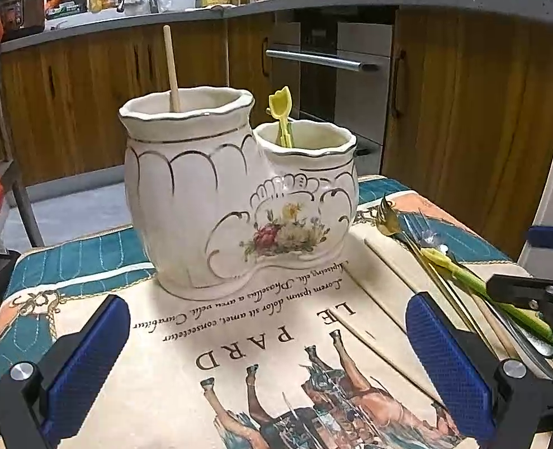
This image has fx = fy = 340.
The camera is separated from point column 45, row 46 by 108.4 cm.
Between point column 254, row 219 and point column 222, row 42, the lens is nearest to point column 254, row 219.
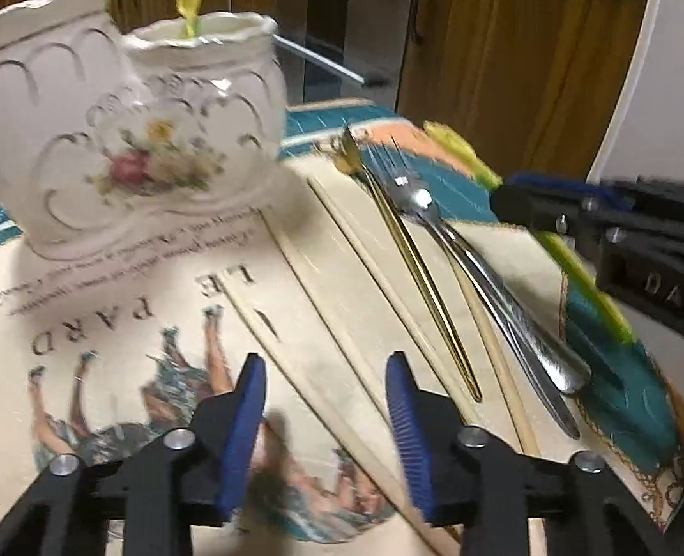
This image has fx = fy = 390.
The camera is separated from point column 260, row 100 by 17.1 cm.
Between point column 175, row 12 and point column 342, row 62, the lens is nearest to point column 342, row 62.
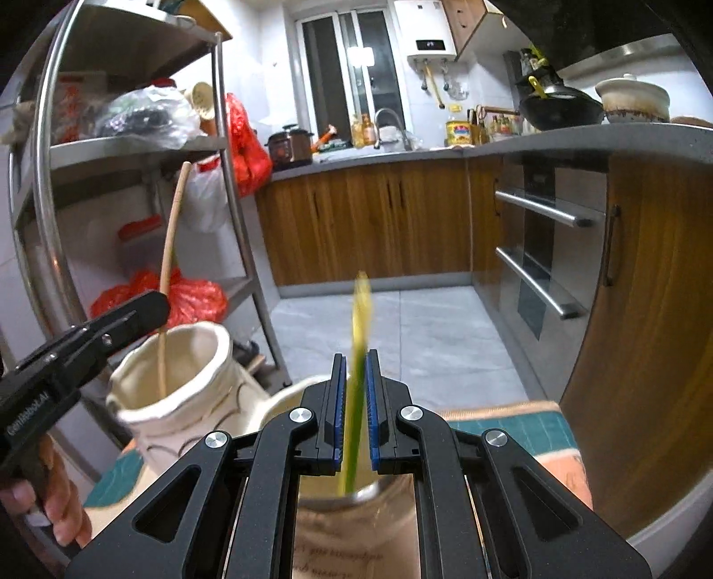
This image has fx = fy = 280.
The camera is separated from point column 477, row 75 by 126.2 cm.
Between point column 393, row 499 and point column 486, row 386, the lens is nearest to point column 393, row 499.
